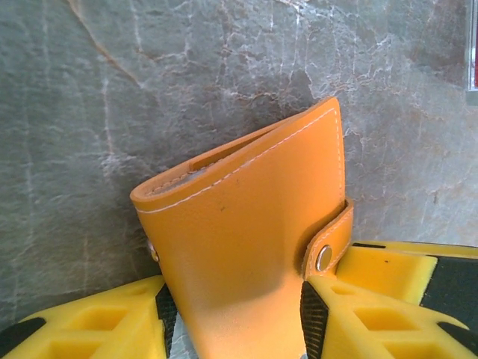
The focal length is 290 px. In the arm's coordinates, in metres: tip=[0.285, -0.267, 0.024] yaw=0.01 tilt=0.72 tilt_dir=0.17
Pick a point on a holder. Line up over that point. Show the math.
Holder: pixel (254, 224)
Where the gripper would land: (239, 289)
Gap right in the picture ≈ 0.002 m
Gap up in the picture ≈ 0.024 m
Picture right, in the arm's axes = (cos(yaw), sin(yaw)) = (cos(0.01), sin(0.01)) = (1.000, 0.010)
Picture up, in the arm's axes = (-sin(yaw), cos(yaw)) = (-0.010, 1.000)
Move = gap right × picture right + gap up × picture up = 0.002 × (1.000, 0.010) + 0.024 × (-0.010, 1.000) = (0.002, 0.024) m
Target = tip + move = (0.285, -0.267) + (0.002, 0.024) = (0.287, -0.243) m
Distance to move = √(0.002² + 0.024²) = 0.024 m
Lined up to begin with (within 0.02 m)? 0.024 ≥ 0.02, so no
